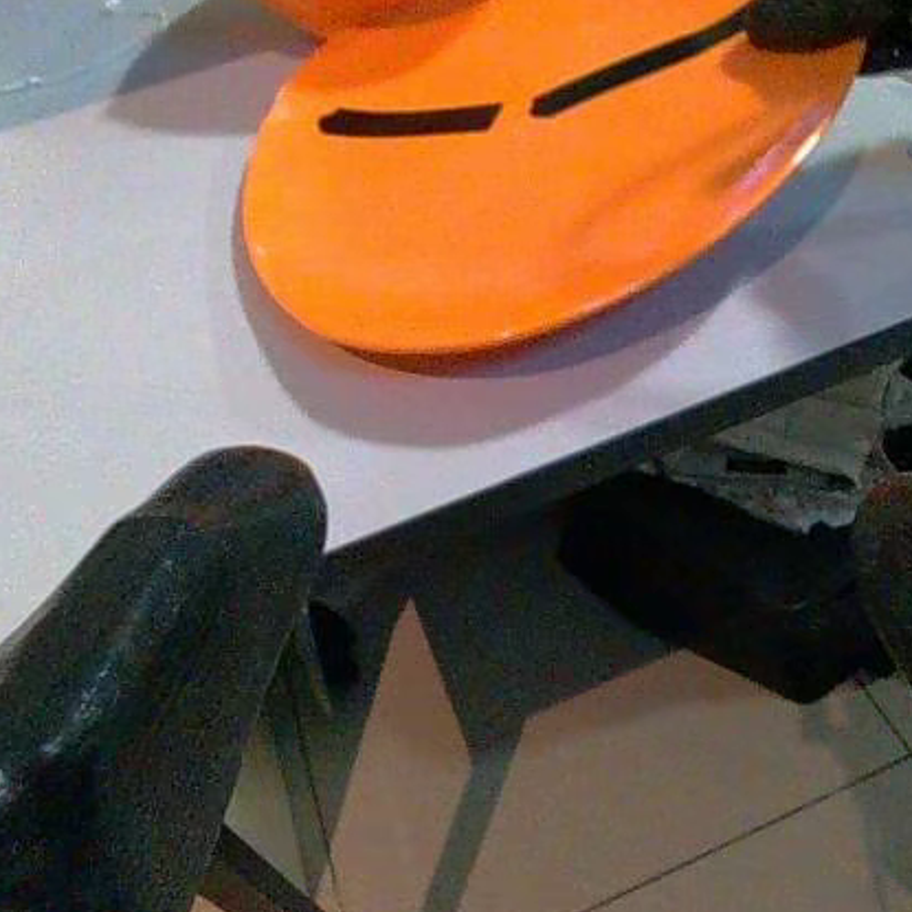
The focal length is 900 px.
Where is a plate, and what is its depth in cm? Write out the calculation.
Pixel: (475, 236)
Edge pixels: (249, 247), (860, 44)
Size in pixels = sqrt((860 - 249)**2 + (247 - 44)**2) = 644 px
Actual size ~ 21.0 cm
Depth = focal length * actual size / size in pixels = 900 * 21.0 / 644 = 29.3 cm
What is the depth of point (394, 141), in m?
0.36
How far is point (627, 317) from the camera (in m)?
0.28
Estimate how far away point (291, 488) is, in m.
0.09
